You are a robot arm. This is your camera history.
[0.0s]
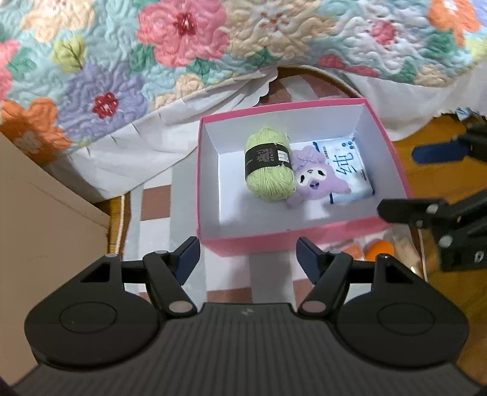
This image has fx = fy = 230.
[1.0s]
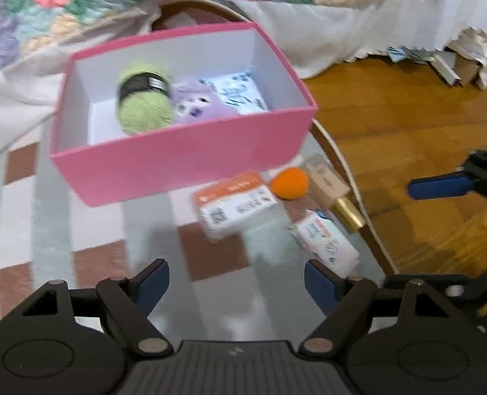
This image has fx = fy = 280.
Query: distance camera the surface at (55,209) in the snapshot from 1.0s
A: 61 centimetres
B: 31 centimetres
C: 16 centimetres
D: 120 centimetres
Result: B
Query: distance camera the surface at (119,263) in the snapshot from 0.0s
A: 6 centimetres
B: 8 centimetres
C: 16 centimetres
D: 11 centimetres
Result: B
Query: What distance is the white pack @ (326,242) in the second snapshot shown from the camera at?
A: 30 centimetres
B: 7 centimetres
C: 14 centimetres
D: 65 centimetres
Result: A
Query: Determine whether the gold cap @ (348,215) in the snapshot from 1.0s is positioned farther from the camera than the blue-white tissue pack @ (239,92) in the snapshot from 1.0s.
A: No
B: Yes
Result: A
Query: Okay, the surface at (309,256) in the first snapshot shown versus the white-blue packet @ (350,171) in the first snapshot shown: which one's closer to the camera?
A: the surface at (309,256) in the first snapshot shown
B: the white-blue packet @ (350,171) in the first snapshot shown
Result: A
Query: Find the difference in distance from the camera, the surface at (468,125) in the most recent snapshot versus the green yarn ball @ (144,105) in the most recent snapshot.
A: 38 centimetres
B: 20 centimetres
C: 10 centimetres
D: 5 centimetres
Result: B
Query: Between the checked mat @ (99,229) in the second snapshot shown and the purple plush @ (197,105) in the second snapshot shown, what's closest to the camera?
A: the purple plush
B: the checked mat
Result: B
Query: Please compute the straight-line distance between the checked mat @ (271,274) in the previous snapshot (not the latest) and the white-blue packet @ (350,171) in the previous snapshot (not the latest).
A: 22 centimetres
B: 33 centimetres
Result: A
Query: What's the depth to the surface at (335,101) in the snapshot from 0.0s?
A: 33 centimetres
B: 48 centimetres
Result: A
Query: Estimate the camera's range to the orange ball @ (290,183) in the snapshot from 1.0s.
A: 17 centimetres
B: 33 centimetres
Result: B
